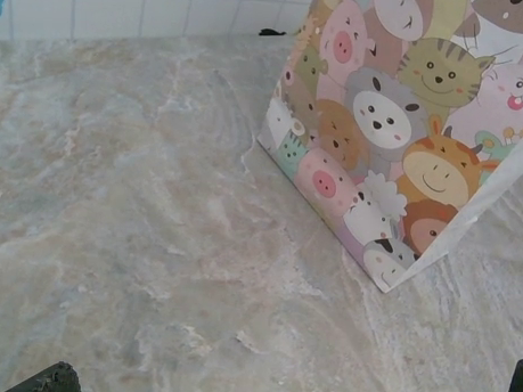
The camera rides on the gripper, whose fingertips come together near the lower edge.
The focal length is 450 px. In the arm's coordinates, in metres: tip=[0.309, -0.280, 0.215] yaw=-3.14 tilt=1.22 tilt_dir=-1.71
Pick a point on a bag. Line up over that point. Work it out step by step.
Bag: pixel (425, 106)
Where the gripper would land: below the picture
Error right in the picture ≈ 0.111 m
Error up in the picture ≈ 0.223 m
Picture right, in the arm's axes = (cos(yaw), sin(yaw)) = (cos(-3.14), sin(-3.14)) = (-1.000, -0.002)
Picture up, in the arm's axes = (-sin(yaw), cos(yaw)) = (0.002, -1.000)
Move = error right * picture right + error up * picture up = 0.111 * (-1.000, -0.002) + 0.223 * (0.002, -1.000) = (-0.111, -0.223) m
New position = tip + move = (0.309, -0.280) + (-0.111, -0.223) = (0.198, -0.503) m
Distance to move = sqrt((-0.111)^2 + (-0.223)^2) = 0.249 m
Lined up to begin with (within 0.02 m)? 0.249 >= 0.02, so no
